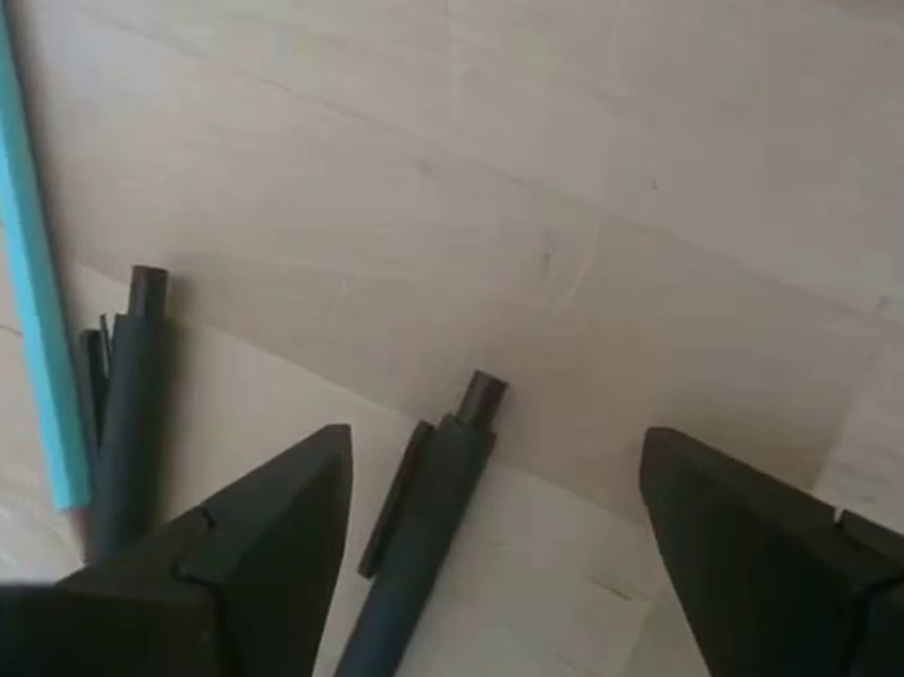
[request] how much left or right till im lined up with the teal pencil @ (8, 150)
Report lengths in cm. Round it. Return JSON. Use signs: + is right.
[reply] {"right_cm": -9}
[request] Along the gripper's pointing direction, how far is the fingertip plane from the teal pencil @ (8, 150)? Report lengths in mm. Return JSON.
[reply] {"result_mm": 29}
